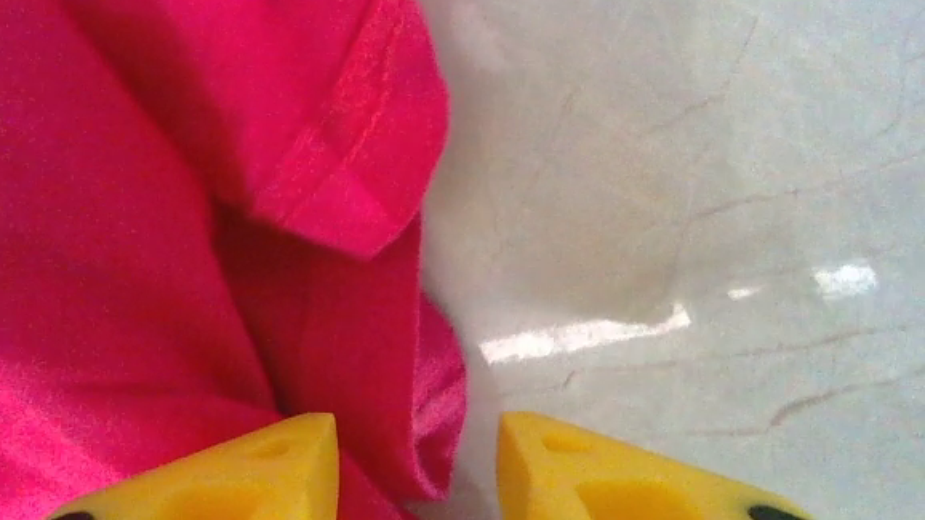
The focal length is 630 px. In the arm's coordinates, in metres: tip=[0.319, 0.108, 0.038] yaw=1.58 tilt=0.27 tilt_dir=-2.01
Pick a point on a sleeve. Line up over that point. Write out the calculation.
Sleeve: pixel (349, 127)
Spot straight below the gripper: (441, 370)
Error right in the picture: about -0.013 m
Error up in the picture: about 0.044 m
Picture right, in the arm's axes = (cos(yaw), sin(yaw)) = (cos(1.58), sin(1.58)) = (-0.009, 1.000)
Picture up, in the arm's axes = (-sin(yaw), cos(yaw)) = (-1.000, -0.009)
Move = error right * picture right + error up * picture up = -0.013 * (-0.009, 1.000) + 0.044 * (-1.000, -0.009) = (-0.044, -0.013) m
Goal = tip + move = (0.319, 0.108) + (-0.044, -0.013) = (0.275, 0.095) m
Length of the move = sqrt((-0.044)^2 + (-0.013)^2) = 0.046 m
Lined up already (within 0.02 m)? 0.046 >= 0.02, so no
